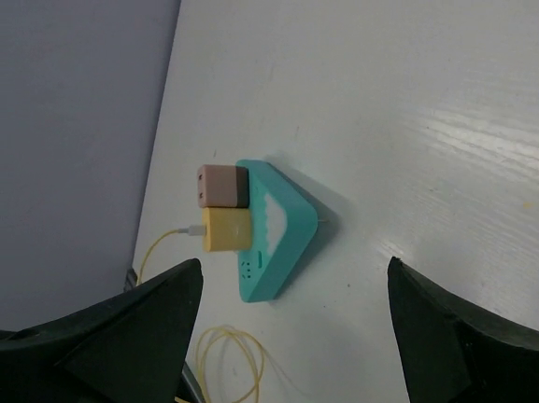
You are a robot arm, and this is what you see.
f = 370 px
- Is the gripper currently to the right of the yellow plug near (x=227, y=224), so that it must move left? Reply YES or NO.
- YES
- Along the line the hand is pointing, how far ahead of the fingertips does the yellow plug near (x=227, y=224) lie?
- Ignoring sideways offset, the yellow plug near (x=227, y=224) is ahead of the fingertips along the gripper's axis by 14.0 cm.
